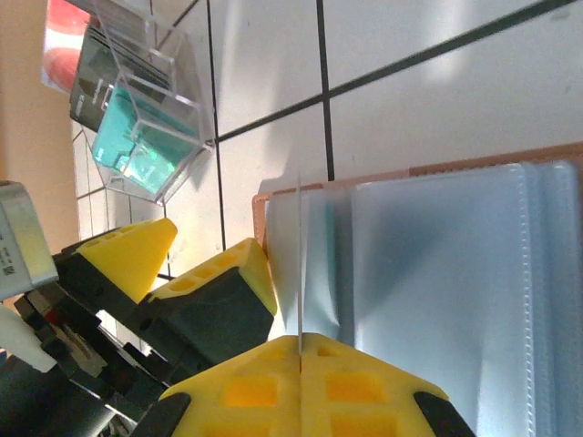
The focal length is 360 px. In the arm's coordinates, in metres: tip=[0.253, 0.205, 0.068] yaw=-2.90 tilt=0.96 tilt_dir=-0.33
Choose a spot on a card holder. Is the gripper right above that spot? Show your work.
Card holder: pixel (437, 274)
Where the gripper would land: (409, 318)
Gap right in the picture ≈ 0.010 m
Gap up in the picture ≈ 0.016 m
Picture right, in the arm's axes = (cos(yaw), sin(yaw)) = (cos(-2.90), sin(-2.90)) = (-0.971, -0.239)
Picture up, in the arm's axes = (-sin(yaw), cos(yaw)) = (0.239, -0.971)
Move = gap right × picture right + gap up × picture up = 0.010 × (-0.971, -0.239) + 0.016 × (0.239, -0.971) = (-0.006, -0.018) m
Goal = tip + move = (0.253, 0.205) + (-0.006, -0.018) = (0.247, 0.187) m
Length of the move = √((-0.006)² + (-0.018)²) = 0.019 m
Lined up (within 0.02 m)? 0.019 < 0.02, so yes
